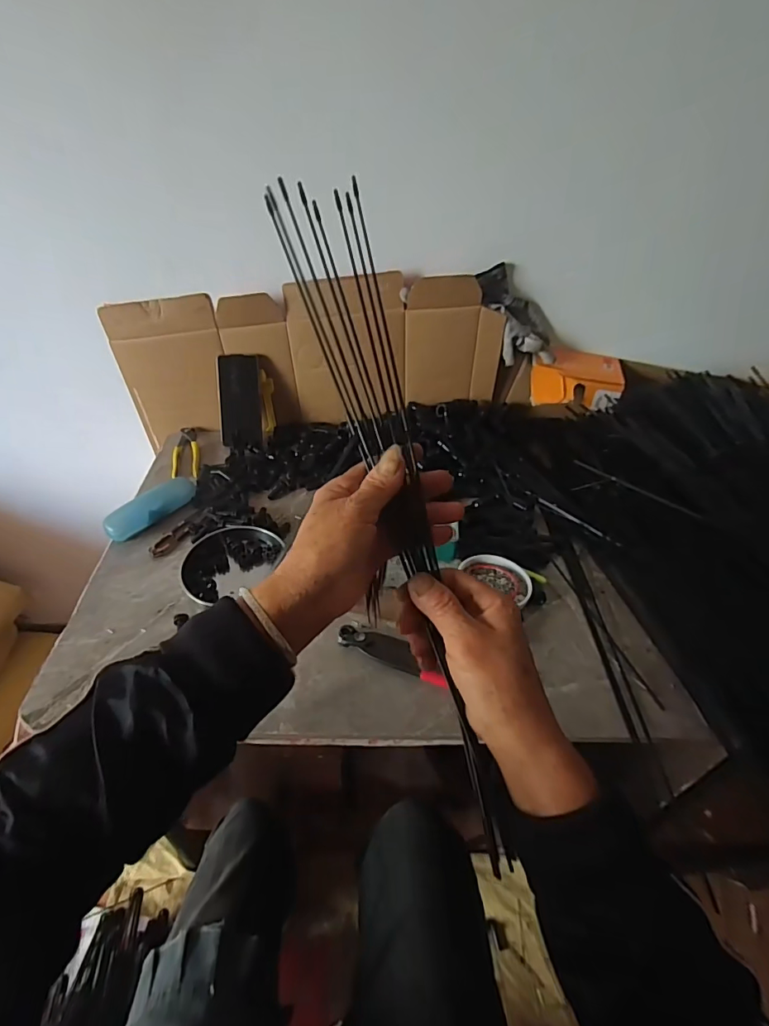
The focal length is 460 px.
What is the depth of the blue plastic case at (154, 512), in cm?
71.3
